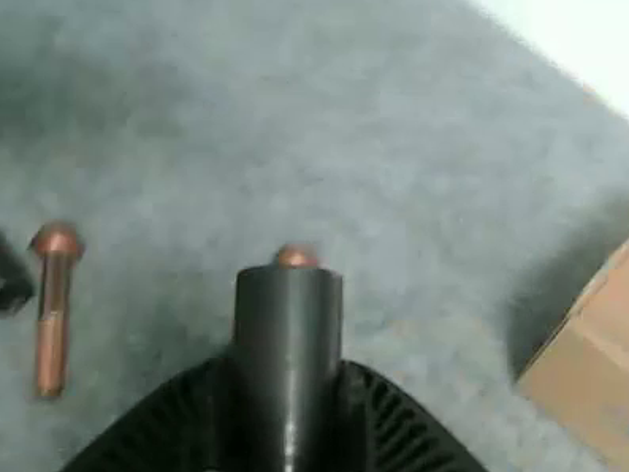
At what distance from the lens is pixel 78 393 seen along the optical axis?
0.259m

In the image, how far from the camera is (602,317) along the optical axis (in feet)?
1.154

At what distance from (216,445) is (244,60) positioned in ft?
1.156

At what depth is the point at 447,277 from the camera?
0.346 m

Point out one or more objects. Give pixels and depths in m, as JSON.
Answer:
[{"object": "smooth black sleeve", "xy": [289, 355], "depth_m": 0.114}]

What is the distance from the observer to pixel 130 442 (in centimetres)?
10.0

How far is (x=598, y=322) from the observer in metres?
0.349

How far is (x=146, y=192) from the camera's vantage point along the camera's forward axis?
335 millimetres

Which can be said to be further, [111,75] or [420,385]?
[111,75]

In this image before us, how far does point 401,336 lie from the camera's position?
0.313 metres

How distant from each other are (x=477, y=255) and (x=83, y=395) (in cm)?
20.2

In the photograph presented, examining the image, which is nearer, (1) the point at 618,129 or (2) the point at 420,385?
(2) the point at 420,385

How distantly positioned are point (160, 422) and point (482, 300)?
0.257 metres

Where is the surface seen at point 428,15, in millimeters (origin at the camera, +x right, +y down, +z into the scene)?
(85, -165, 535)

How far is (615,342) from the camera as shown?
1.121ft

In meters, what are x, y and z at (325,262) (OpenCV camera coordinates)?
(0.005, 0.012, 0.332)

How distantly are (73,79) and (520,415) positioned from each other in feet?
0.911
